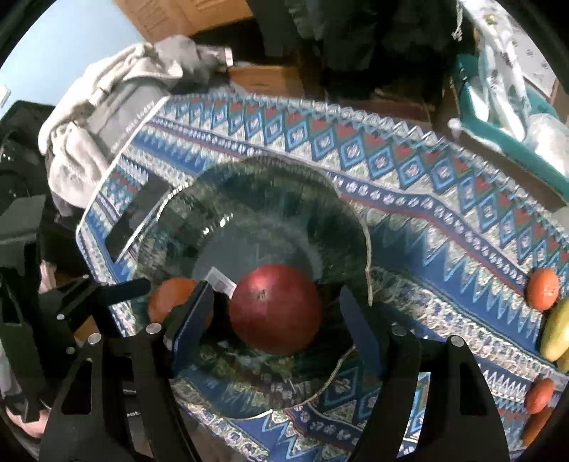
When pixel 432,112 and pixel 402,204 are compared by camera distance, the farther is pixel 432,112.
A straight line from pixel 402,204 to the red apple at 276,309 would be 14.5 centimetres long.
From the lens, the patterned tablecloth at 427,199 is about 15.6 centimetres away.
The range from the camera to pixel 399,294 is 14.5 centimetres.
Of the red apple at 276,309 and pixel 406,111, the lower depth value goes to the red apple at 276,309.
Pixel 422,105 lies at roughly 45.3 centimetres from the camera.
Pixel 245,120 lies at roughly 29.0 centimetres from the camera.
